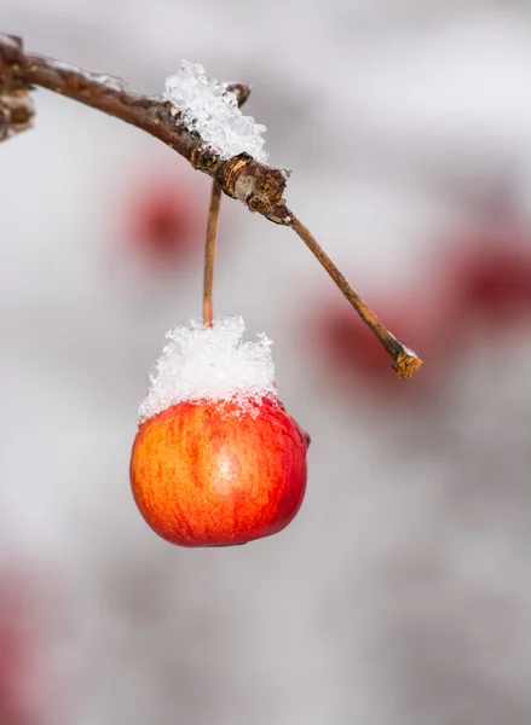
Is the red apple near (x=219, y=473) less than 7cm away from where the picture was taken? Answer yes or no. No.
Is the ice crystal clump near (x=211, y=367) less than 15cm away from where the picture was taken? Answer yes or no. Yes.
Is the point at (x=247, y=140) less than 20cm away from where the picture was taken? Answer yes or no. Yes.
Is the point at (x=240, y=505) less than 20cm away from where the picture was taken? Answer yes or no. Yes.
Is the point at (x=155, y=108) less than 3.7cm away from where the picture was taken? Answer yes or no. No.
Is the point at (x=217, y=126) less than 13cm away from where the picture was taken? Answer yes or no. Yes.
